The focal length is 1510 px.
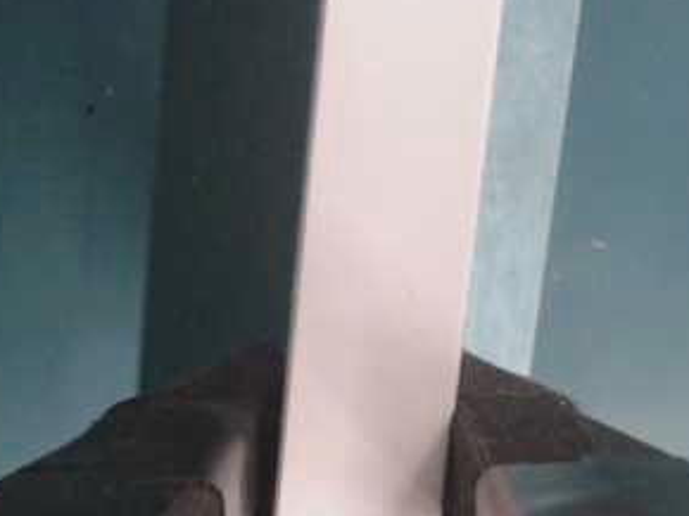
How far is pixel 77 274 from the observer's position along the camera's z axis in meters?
0.156

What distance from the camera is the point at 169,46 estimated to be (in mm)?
151

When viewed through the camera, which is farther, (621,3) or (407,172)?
(621,3)

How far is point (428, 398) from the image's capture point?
12.2 cm

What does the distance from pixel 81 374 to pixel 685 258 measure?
0.064 metres

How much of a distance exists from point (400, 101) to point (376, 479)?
0.031 m

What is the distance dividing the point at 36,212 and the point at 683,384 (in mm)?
70

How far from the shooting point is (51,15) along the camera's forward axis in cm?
15.0

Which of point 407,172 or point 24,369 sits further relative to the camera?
point 24,369

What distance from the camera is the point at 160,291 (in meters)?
0.157

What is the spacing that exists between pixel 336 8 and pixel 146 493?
4.3 cm

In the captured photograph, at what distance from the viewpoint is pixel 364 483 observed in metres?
0.123

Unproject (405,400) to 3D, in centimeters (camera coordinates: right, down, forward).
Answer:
(0.5, 1.2, 12.2)

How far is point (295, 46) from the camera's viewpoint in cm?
15.0

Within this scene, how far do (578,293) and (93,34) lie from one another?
5.6cm

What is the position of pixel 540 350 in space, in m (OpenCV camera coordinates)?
(0.021, 0.010, 0.161)

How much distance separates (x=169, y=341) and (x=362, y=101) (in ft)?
0.162

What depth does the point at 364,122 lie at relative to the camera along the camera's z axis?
11.8cm

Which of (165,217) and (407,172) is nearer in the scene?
(407,172)

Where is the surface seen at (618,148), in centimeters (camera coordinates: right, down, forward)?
(2.8, -1.1, 15.3)

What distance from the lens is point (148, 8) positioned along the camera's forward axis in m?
0.150
